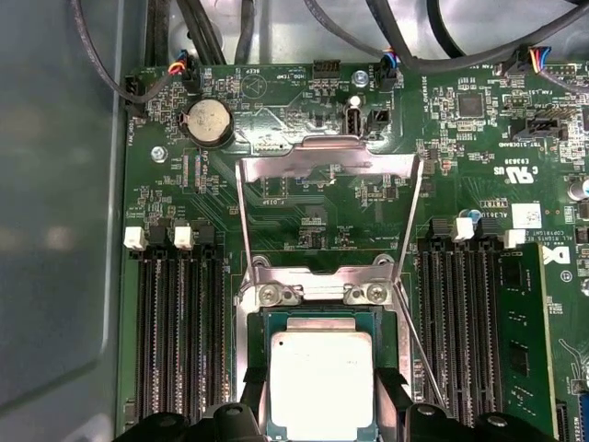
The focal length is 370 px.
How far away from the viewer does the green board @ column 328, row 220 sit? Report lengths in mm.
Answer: around 166 mm
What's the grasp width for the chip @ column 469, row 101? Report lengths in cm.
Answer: around 1.1 cm
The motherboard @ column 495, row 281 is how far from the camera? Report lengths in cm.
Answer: around 15.7 cm
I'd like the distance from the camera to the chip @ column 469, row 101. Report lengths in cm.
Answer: around 17.0 cm
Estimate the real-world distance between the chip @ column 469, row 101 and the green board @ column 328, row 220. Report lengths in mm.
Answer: around 88 mm
